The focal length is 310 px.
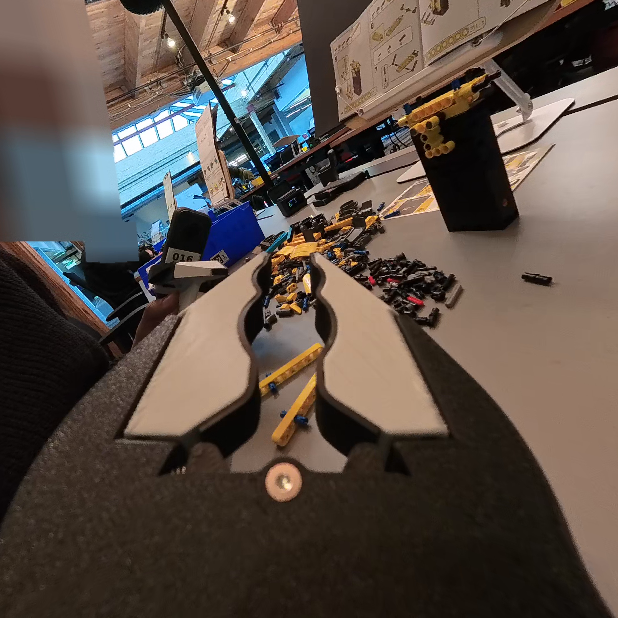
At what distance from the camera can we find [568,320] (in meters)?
0.176

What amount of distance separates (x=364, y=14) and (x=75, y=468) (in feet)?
2.076

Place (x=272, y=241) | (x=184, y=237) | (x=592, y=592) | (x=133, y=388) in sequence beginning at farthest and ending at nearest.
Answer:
(x=272, y=241) → (x=184, y=237) → (x=133, y=388) → (x=592, y=592)

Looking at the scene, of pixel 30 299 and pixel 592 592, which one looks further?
pixel 30 299

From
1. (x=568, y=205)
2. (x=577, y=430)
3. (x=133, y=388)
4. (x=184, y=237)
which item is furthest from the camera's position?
(x=184, y=237)

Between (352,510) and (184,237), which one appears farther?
(184,237)

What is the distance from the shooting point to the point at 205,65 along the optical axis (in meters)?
1.610

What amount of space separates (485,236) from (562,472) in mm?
210

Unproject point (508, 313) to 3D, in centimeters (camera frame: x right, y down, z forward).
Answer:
(12.2, 0.1, 19.9)

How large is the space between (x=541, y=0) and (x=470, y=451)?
0.449 m

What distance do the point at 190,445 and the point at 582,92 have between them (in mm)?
676

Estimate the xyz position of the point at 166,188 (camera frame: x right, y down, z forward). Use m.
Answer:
(-1.177, -0.998, 2.402)

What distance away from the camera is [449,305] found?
0.228 m

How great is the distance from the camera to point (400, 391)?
0.247 feet

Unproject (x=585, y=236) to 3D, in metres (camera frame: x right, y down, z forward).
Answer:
(0.187, -0.051, 0.219)

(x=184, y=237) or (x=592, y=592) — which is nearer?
(x=592, y=592)

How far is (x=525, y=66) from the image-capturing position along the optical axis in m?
1.555

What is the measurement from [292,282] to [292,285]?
0.017 metres

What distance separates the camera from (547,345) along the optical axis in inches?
6.69

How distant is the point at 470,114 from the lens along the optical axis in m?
0.231

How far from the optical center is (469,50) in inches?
13.75

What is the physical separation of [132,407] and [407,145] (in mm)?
3355

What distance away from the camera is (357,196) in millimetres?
655
